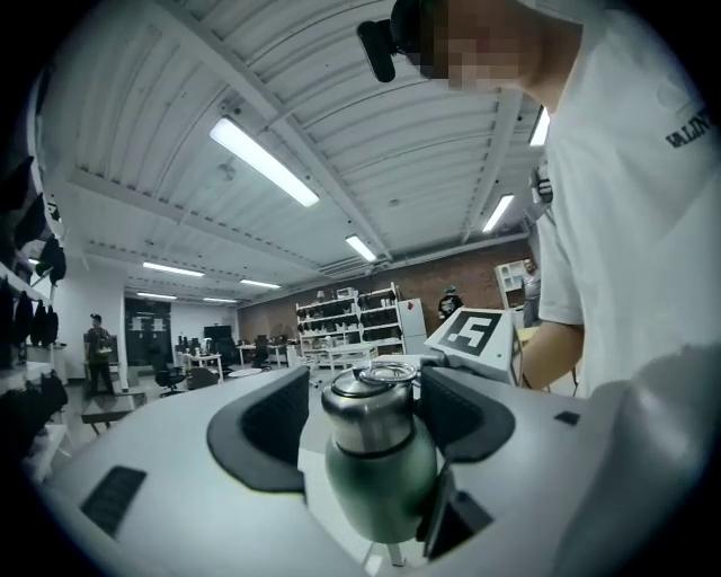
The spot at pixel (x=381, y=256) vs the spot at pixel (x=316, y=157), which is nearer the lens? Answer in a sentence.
Checking the spot at pixel (x=381, y=256) against the spot at pixel (x=316, y=157), the one with less depth is the spot at pixel (x=316, y=157).
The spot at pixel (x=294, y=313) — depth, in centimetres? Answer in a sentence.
The camera is separated from the spot at pixel (x=294, y=313) by 474 cm.
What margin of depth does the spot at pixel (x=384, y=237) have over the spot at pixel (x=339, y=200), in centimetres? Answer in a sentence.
The difference in camera distance, the spot at pixel (x=384, y=237) minus the spot at pixel (x=339, y=200), is 150 cm.
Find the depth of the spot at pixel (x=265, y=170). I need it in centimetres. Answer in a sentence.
The camera sees the spot at pixel (x=265, y=170) at a depth of 115 cm.
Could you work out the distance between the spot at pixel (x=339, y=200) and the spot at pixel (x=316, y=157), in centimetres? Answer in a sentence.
The Euclidean distance from the spot at pixel (x=339, y=200) to the spot at pixel (x=316, y=157) measures 72 cm.
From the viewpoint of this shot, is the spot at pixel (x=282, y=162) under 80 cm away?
no
